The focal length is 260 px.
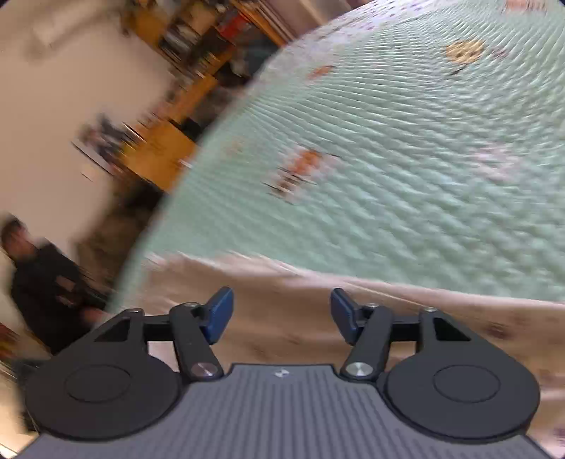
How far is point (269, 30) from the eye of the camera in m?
1.658

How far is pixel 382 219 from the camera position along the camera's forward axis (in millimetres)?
206

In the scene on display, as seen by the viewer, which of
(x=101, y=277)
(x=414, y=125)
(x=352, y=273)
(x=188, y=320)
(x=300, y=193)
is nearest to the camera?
(x=188, y=320)

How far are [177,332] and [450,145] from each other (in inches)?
9.64

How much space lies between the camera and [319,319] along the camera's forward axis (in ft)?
0.518

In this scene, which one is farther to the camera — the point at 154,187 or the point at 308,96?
the point at 154,187

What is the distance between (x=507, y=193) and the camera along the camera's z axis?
0.136 m

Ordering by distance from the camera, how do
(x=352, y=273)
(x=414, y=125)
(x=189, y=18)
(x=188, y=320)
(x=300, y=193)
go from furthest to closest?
(x=189, y=18)
(x=300, y=193)
(x=414, y=125)
(x=352, y=273)
(x=188, y=320)

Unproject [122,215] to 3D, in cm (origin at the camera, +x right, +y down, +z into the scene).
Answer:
(-92.7, -9.4, 130.6)

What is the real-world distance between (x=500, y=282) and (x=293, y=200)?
233 millimetres

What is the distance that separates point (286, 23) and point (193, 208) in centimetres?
207.9

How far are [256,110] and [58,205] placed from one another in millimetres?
1584

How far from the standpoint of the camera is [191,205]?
561mm

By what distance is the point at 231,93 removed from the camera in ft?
6.467

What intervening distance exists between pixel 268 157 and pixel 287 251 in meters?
0.220

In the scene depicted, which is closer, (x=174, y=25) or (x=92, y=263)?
(x=92, y=263)

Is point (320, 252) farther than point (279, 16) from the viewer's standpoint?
No

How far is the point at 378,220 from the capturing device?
0.208 meters

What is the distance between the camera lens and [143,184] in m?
1.247

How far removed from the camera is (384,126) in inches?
10.73

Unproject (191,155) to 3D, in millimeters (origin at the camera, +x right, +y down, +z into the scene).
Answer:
(-574, -475, 1514)

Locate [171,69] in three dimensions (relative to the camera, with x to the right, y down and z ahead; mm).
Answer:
(-1094, -1571, 2032)

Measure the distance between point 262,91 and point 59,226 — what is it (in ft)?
5.164
